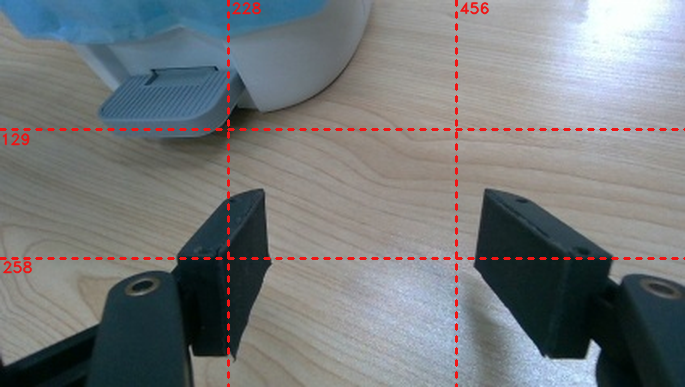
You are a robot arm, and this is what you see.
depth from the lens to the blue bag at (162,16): 14 cm
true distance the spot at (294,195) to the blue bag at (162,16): 9 cm
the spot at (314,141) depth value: 18 cm
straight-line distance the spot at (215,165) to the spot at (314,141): 5 cm
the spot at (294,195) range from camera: 16 cm
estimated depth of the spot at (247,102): 19 cm
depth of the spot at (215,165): 18 cm
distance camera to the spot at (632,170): 14 cm
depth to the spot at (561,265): 7 cm
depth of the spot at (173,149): 19 cm
